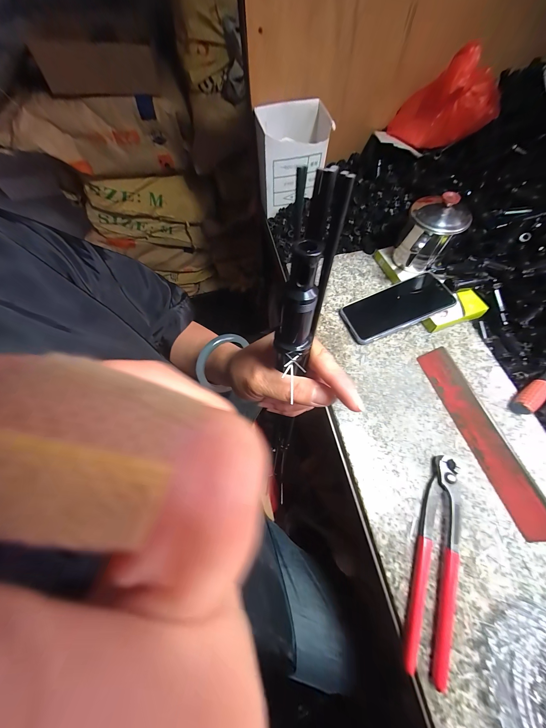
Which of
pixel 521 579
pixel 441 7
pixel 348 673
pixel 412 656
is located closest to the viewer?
pixel 412 656

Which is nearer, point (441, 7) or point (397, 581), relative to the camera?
point (397, 581)

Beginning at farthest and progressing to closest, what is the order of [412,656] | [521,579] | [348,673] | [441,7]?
[441,7], [348,673], [521,579], [412,656]

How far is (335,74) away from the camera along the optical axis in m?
0.458

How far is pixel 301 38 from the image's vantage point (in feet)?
1.365

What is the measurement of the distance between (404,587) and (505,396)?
0.276m

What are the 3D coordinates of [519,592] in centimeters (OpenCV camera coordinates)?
(24.8, 23.1, 23.5)

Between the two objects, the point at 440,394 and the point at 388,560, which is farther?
the point at 440,394

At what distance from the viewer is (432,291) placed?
0.418m

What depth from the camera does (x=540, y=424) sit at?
30.3 cm

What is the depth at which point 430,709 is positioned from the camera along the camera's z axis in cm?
20.4

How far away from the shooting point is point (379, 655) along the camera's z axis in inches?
13.18

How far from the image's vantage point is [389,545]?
0.254 metres

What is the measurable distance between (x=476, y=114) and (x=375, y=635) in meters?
0.837

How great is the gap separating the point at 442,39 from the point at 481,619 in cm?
86.2

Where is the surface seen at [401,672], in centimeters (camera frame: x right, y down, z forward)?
(17.5, 42.0, 31.6)

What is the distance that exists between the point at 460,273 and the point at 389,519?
36.9cm

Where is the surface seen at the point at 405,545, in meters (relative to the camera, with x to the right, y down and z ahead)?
(0.145, 0.198, 0.254)

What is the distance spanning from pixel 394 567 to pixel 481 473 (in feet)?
0.504

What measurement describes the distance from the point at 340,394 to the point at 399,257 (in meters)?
0.368

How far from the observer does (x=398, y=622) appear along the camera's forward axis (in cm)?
23.0

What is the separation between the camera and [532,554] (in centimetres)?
24.8

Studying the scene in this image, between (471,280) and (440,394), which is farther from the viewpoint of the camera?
(471,280)
